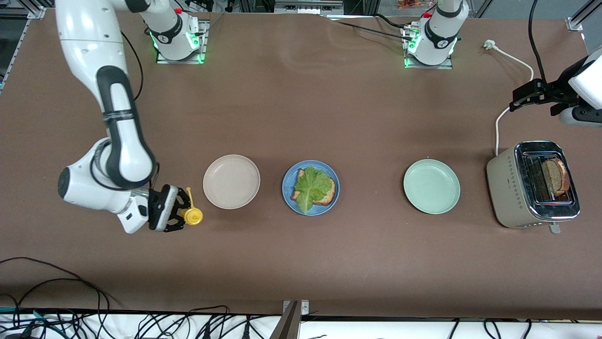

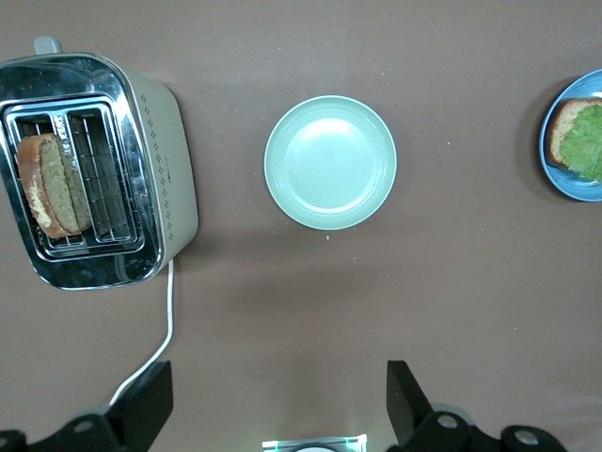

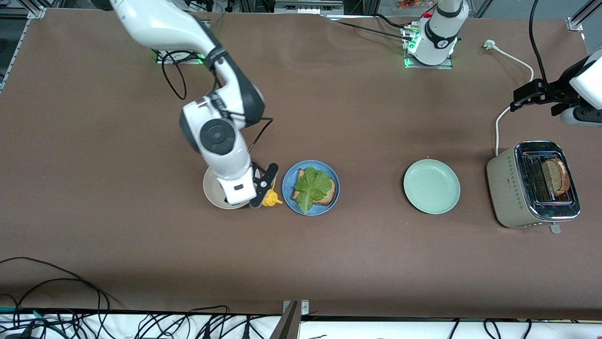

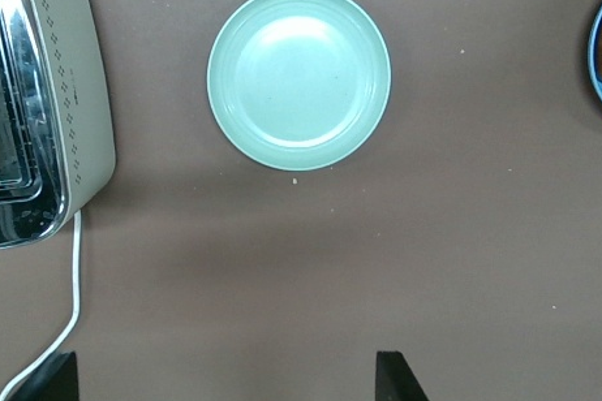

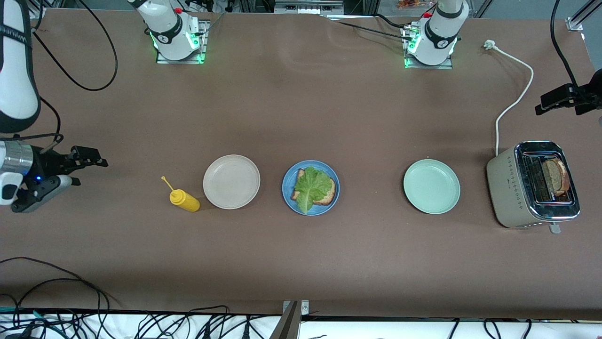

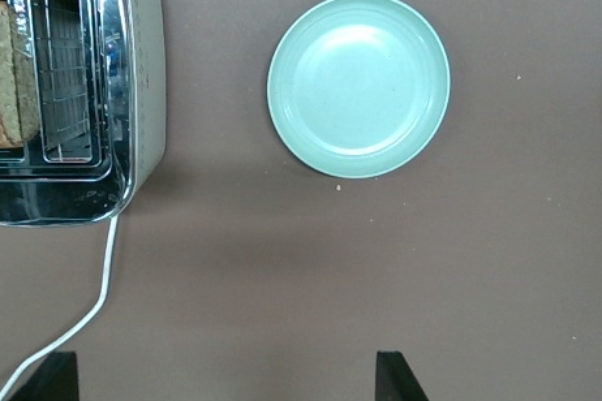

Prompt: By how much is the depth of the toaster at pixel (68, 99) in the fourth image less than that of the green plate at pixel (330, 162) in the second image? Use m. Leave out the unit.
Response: 0.137

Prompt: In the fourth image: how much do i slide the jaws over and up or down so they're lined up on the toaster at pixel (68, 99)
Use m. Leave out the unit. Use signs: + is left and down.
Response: [0.153, -0.099]

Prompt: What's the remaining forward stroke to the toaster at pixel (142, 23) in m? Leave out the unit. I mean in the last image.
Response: 0.271

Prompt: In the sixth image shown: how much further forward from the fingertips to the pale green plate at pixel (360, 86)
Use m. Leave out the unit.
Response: 0.411

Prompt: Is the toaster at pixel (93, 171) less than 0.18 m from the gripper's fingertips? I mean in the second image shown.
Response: No

